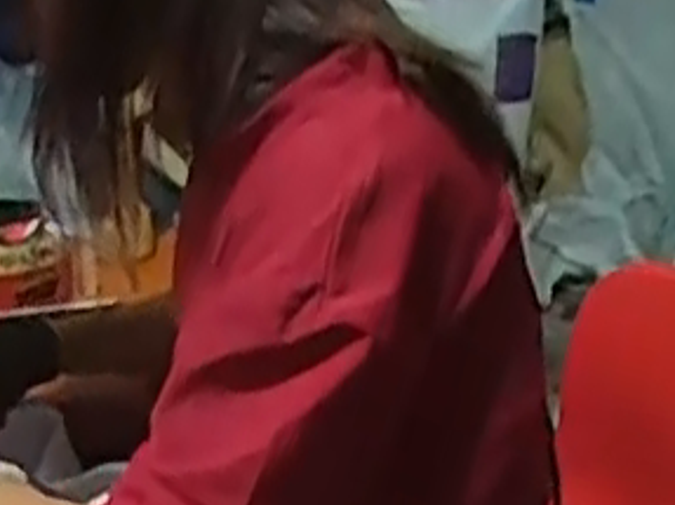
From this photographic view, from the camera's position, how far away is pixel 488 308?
875 millimetres

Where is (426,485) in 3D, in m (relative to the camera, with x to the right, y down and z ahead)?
(0.049, 0.129, 0.753)

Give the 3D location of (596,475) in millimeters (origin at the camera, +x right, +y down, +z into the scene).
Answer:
(253, 219, 1344)

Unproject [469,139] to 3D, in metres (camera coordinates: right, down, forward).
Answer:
(0.077, -0.066, 0.804)

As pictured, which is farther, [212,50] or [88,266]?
[88,266]

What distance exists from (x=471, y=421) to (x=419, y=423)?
36mm

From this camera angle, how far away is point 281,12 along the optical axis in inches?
32.32

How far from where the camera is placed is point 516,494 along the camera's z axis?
0.82m

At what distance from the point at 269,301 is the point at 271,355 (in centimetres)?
2.9

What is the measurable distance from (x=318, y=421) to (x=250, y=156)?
0.16 metres

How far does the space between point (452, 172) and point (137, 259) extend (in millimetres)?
630

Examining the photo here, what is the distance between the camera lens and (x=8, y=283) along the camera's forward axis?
123.4cm

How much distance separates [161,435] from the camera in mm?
698

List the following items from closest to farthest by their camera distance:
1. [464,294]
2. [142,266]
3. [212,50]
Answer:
[212,50], [464,294], [142,266]

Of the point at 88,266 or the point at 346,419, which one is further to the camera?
the point at 88,266

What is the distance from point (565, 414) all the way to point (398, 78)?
596 millimetres

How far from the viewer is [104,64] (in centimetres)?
81.5

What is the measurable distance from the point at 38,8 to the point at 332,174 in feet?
0.67

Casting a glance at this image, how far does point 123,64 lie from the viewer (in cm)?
80.7

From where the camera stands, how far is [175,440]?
27.30 inches

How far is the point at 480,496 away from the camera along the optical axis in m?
0.78

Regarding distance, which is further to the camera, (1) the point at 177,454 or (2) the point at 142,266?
(2) the point at 142,266

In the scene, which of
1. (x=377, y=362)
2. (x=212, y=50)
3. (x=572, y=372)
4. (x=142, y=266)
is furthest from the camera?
(x=142, y=266)
